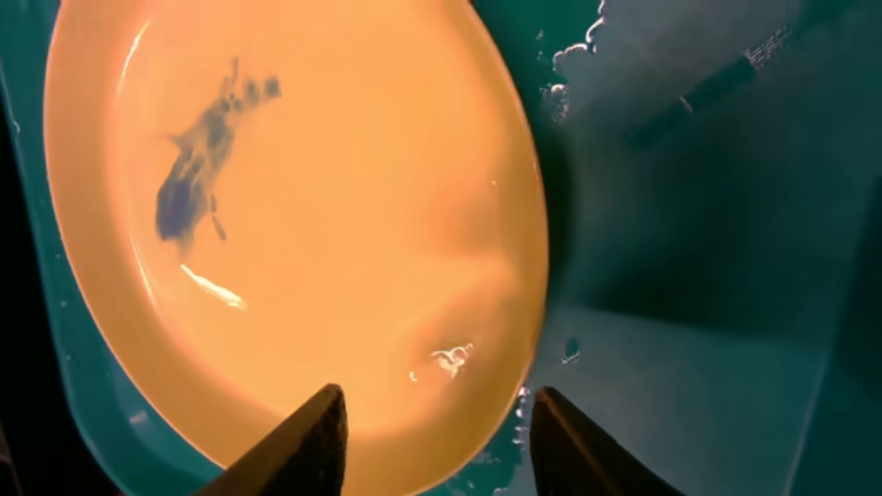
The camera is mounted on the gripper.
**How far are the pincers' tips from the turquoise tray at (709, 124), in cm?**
8.6 cm.

